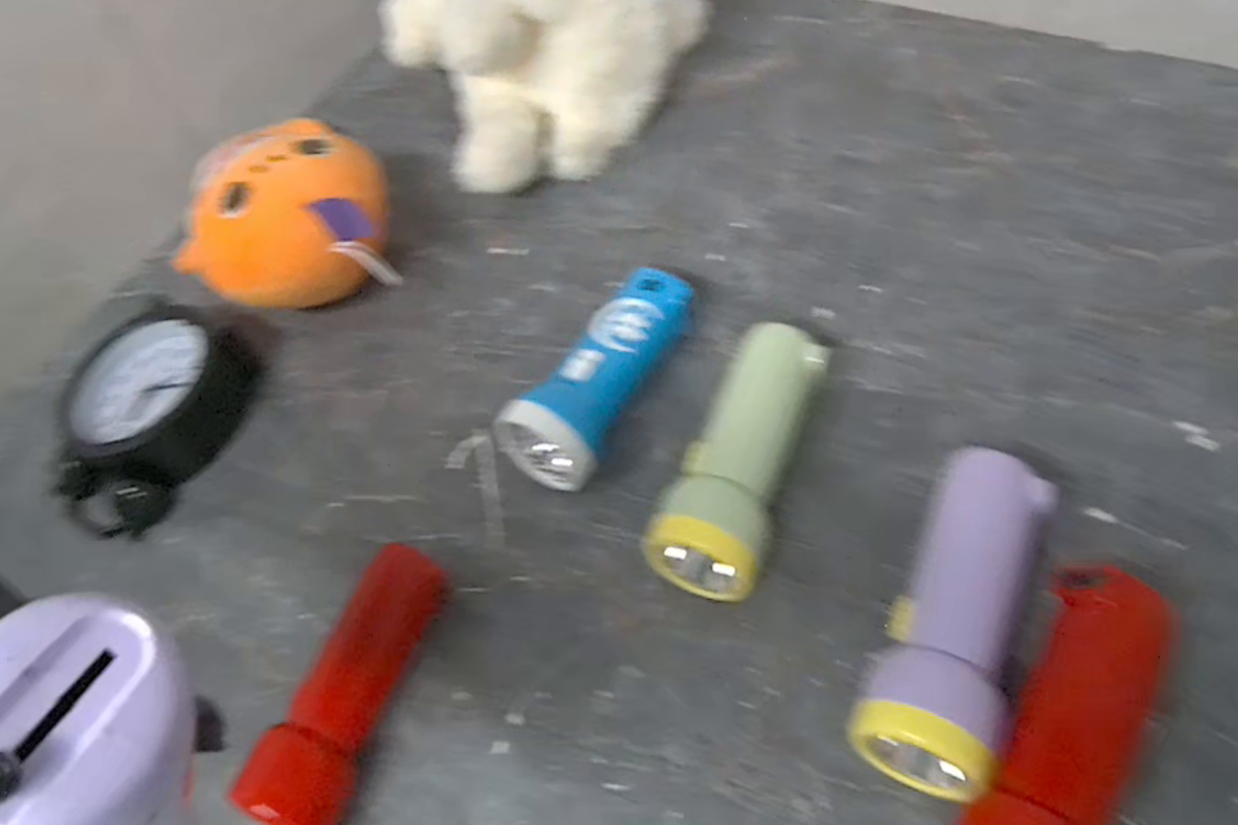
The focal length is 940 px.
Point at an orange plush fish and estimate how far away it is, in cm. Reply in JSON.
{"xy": [291, 189], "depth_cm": 53.5}
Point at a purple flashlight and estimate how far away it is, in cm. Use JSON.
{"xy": [925, 725], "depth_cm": 31.6}
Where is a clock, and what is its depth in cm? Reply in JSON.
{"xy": [161, 392], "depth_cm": 56.4}
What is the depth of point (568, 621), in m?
0.426
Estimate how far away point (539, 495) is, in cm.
47.1
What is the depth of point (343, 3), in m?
0.815
